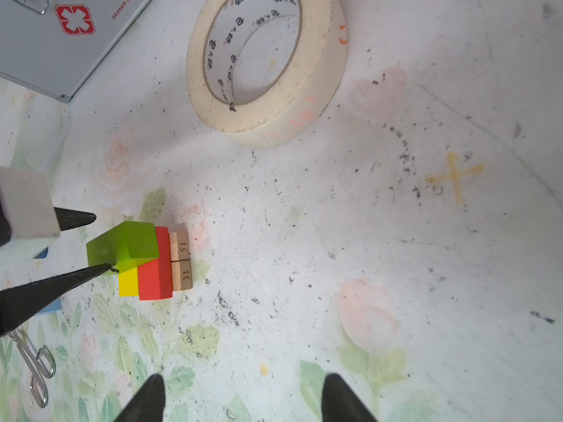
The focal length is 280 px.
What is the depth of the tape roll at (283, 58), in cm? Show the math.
Physical span: about 11.9 cm
Edges: (187, 58), (346, 58)
Apparent span = 346 - 187 = 159 px
Distance from the camera = focal length * physical span / apparent span = 280 * 11.9 / 159 = 21.0 cm
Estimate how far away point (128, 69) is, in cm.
32.9
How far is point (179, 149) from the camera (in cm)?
27.5
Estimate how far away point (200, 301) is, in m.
0.252
